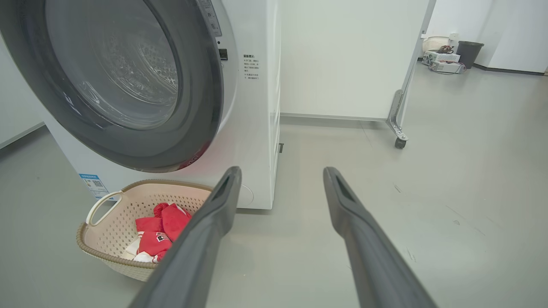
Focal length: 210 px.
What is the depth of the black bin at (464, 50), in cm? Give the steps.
Physical size ≈ 23.1 cm
Endpoints: (458, 47), (476, 57)
Apparent size = √((476 - 458)² + (57 - 47)²) = 21 px
Distance = focal length · physical size / apparent size = 210 · 23.1 / 21 = 231.0 cm
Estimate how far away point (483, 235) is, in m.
0.575
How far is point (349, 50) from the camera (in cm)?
86.8
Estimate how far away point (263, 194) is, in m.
0.581
